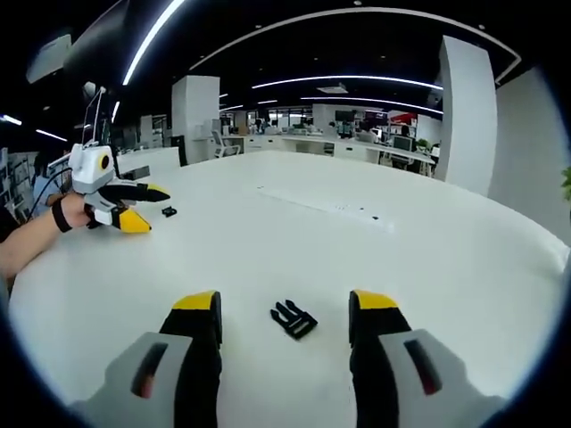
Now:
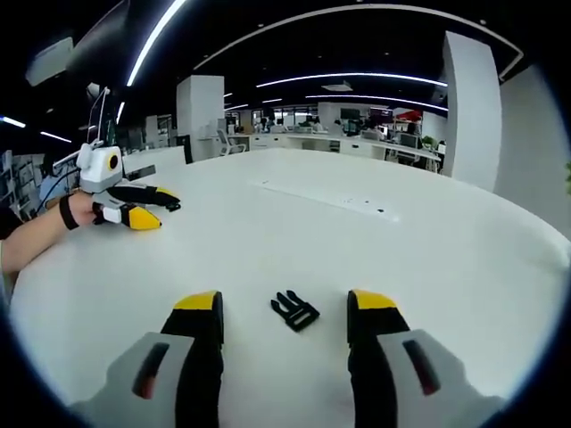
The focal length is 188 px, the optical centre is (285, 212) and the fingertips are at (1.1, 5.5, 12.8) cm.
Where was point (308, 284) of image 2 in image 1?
[307, 293]
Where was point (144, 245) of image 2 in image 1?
[136, 249]
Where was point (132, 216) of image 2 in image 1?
[122, 219]
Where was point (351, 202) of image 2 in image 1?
[346, 209]
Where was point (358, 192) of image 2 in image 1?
[353, 198]
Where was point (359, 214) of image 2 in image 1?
[355, 221]
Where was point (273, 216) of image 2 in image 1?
[269, 223]
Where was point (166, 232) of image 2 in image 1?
[159, 235]
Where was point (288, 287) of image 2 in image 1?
[287, 297]
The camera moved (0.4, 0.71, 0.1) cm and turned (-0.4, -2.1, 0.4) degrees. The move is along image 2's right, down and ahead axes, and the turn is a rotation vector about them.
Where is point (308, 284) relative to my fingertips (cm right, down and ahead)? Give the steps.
Match in image 1: (307, 293)
Lens distortion: small
Without the rotation = (307, 293) rotated by (0.4, 2.1, -0.4) degrees = (315, 292)
Shift in y = 292 − 284 = 8 px, too small to triangulate
Estimated depth ≈ 13.6 cm
Right of the camera ≈ 1.8 cm
Down from the camera ≈ 5.5 cm
Offset = (right, down, depth) − fingertips = (1.8, 5.5, 13.6) − (1.1, 5.5, 12.8) = (0.7, 0.0, 0.8) cm
Between the fingers? maybe
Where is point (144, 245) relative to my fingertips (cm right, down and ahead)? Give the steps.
Match in image 1: (136, 249)
Lens distortion: too large to triangulate
Estimated depth ≈ 17.8 cm
Right of the camera ≈ -17.1 cm
Down from the camera ≈ 4.0 cm
Offset = (right, down, depth) − fingertips = (-17.1, 4.0, 17.8) − (1.1, 5.5, 12.8) = (-18.2, -1.5, 5.0) cm
Between the fingers? no
